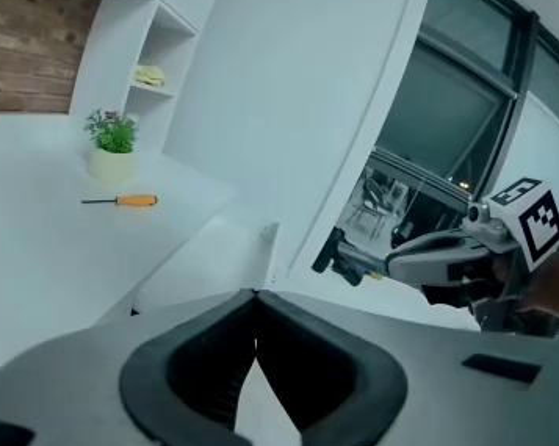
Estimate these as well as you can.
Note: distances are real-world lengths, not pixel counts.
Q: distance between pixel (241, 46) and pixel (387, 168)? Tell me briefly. As the crow flies, pixel (241, 46) to pixel (387, 168) is 106.3cm.
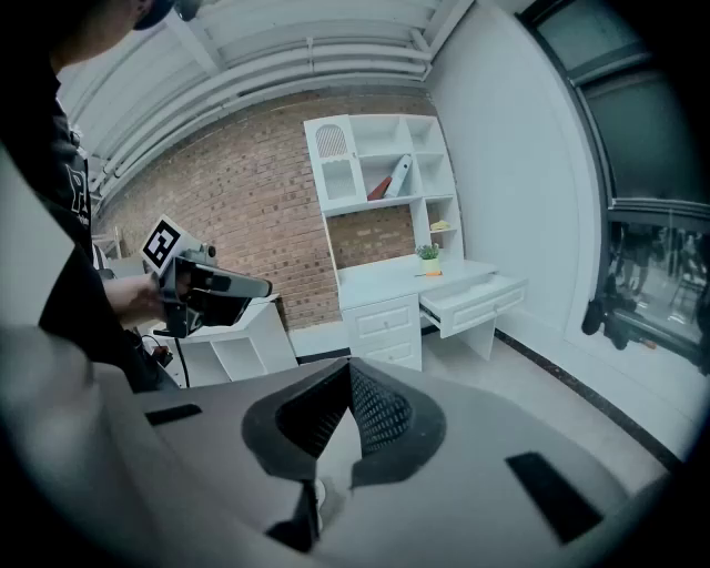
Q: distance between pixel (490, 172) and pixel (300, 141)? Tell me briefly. As the crow flies, pixel (490, 172) to pixel (300, 141) is 153.4cm.
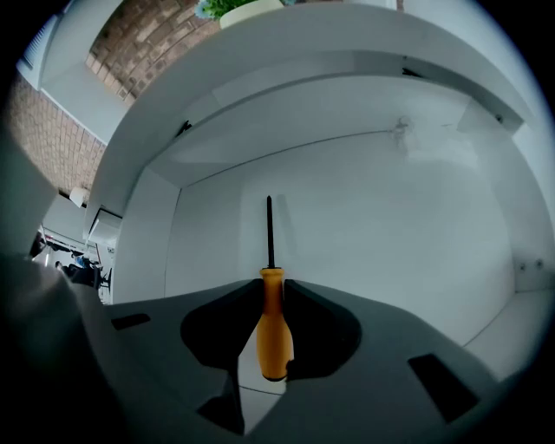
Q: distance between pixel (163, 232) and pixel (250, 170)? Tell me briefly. As the crow flies, pixel (163, 232) to pixel (250, 170) is 17.9cm.
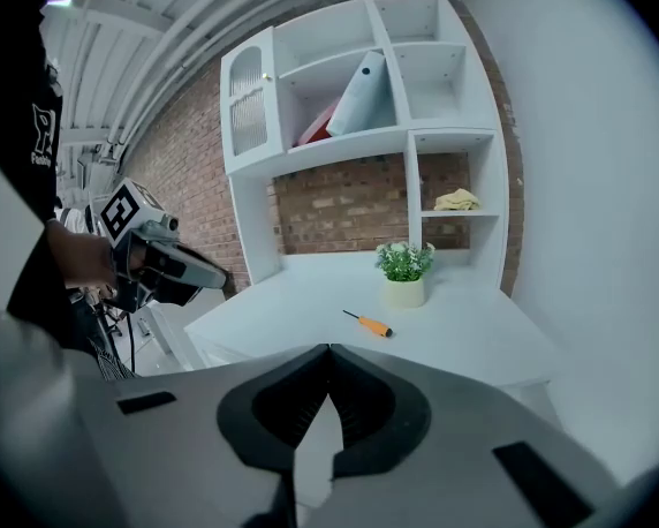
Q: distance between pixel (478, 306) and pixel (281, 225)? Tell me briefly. As the crow flies, pixel (478, 306) to pixel (281, 225) is 98.9cm.
